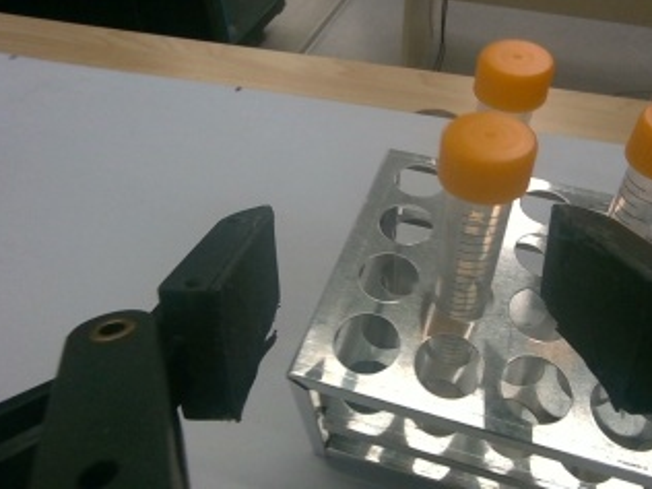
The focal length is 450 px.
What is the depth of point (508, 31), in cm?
196.0
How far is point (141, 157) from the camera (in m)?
0.288
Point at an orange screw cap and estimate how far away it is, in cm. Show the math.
Position in the image: (514, 73)
Edge pixels: (478, 68), (548, 82)
Apparent span = √((548 - 478)² + (82 - 68)²) = 71 px
Physical span ≈ 1.9 cm
Depth = focal length · physical span / apparent span = 450 · 1.9 / 71 = 12.0 cm
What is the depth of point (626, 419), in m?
0.113
